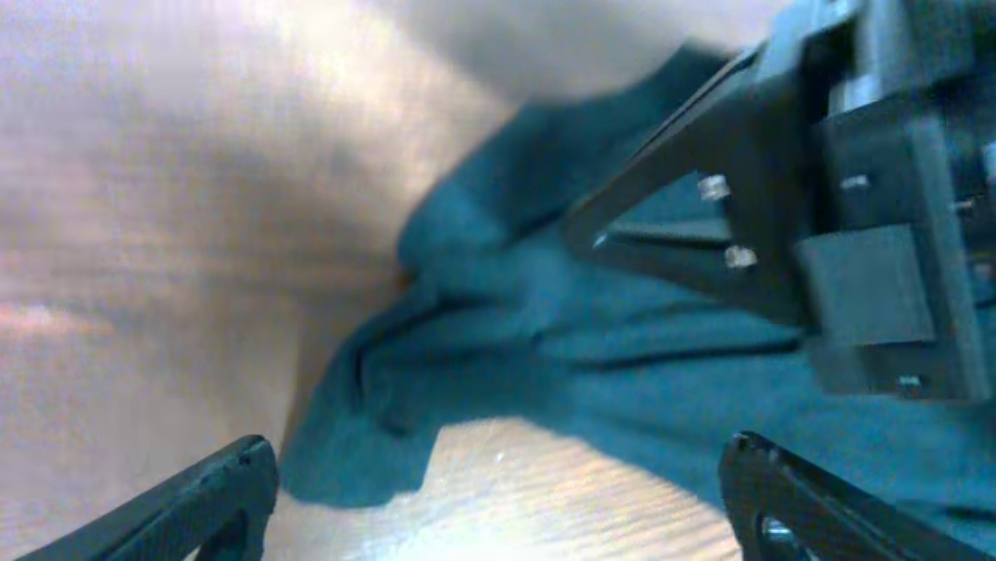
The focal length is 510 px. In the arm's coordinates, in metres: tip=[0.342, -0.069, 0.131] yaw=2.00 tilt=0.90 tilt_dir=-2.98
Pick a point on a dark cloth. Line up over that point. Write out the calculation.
Dark cloth: at (534, 335)
Where the gripper would land: (395, 478)
Gap right in the image ≈ 0.063 m
Gap up in the image ≈ 0.069 m
Image right, in the arm's axes = (cos(yaw), sin(yaw)) = (cos(2.00), sin(2.00)) = (-0.416, 0.909)
Image up, in the arm's axes = (-sin(yaw), cos(yaw)) = (-0.909, -0.416)
Move = gap right * image right + gap up * image up = 0.063 * (-0.416, 0.909) + 0.069 * (-0.909, -0.416) = (-0.089, 0.029) m
Goal = tip + move = (0.342, -0.069) + (-0.089, 0.029) = (0.253, -0.040) m
Length of the move = sqrt((-0.089)^2 + 0.029^2) = 0.094 m
Lined up already (within 0.02 m)? 0.094 >= 0.02, so no
